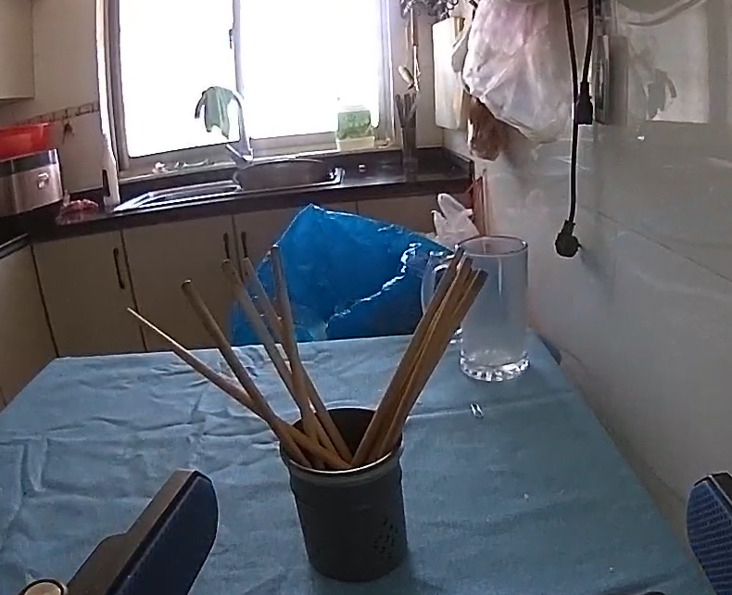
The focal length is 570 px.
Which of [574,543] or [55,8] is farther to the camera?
[55,8]

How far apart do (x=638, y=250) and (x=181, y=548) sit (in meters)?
0.655

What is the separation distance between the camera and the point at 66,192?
6.920ft

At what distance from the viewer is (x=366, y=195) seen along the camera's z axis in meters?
1.641

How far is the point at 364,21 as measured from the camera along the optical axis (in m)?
2.057

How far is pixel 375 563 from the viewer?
362 millimetres

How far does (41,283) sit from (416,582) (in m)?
1.761

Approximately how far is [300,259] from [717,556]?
0.940 m

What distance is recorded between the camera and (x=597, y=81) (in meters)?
0.672

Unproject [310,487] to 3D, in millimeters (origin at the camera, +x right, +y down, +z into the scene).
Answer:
(-36, 117, 340)

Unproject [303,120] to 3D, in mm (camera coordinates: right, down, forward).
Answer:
(-262, -699, 2190)

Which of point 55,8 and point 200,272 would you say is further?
point 55,8

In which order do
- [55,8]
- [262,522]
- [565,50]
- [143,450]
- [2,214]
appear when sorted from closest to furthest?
[262,522], [143,450], [565,50], [2,214], [55,8]

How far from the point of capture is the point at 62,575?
0.367 metres

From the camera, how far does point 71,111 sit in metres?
2.028

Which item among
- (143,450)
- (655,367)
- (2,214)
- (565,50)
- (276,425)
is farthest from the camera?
(2,214)

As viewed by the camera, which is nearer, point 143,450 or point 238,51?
point 143,450

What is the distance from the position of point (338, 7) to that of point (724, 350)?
2.030 m

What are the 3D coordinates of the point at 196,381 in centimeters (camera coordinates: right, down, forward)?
(-21.1, 10.2, 68.0)

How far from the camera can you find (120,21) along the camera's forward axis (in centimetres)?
203.7

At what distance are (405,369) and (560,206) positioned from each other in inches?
25.51

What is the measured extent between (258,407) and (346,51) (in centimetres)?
201.8

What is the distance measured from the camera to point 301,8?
204.1 centimetres
